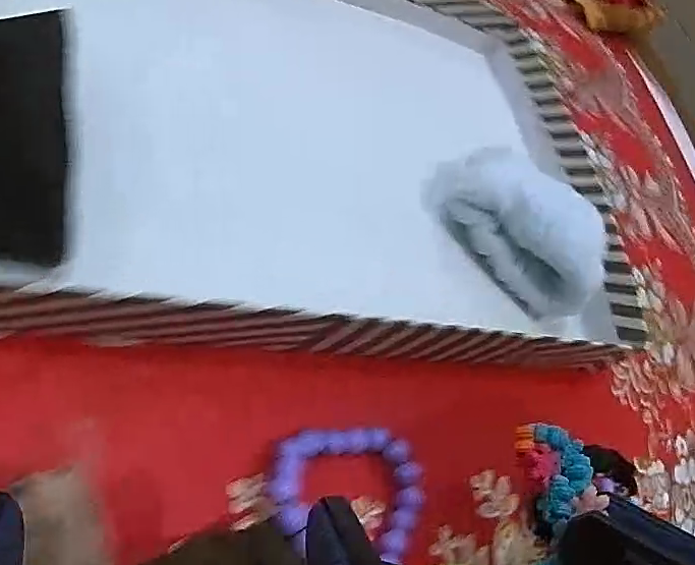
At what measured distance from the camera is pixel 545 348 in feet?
0.838

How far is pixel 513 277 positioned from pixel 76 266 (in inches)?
7.64

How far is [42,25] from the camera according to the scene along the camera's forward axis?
8.08 inches

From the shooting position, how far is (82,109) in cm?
23.1

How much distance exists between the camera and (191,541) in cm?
16.6

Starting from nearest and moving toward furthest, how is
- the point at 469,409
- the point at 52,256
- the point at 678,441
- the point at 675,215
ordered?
the point at 52,256, the point at 469,409, the point at 678,441, the point at 675,215

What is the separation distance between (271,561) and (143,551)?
4.0 centimetres

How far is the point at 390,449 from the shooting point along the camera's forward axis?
0.739 ft

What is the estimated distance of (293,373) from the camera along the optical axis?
0.738 ft

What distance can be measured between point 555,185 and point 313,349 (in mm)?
149

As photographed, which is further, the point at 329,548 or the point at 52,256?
the point at 52,256

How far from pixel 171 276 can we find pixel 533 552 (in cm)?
18.9

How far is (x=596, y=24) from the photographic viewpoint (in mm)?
554

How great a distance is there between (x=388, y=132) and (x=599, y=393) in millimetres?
171

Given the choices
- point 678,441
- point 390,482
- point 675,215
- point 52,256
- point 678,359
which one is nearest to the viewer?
point 52,256

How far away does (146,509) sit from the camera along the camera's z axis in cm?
17.7

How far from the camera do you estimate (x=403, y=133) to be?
316 mm

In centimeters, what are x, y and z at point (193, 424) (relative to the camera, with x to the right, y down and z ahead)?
(-5.0, 4.6, 19.8)

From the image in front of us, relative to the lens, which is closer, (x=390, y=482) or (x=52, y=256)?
(x=52, y=256)

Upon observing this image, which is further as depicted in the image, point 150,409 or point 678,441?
point 678,441

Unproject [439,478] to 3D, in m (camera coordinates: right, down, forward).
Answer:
(0.038, 0.074, 0.237)

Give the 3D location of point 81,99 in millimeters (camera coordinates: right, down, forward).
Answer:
(-104, -78, 233)

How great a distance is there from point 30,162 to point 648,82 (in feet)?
1.971
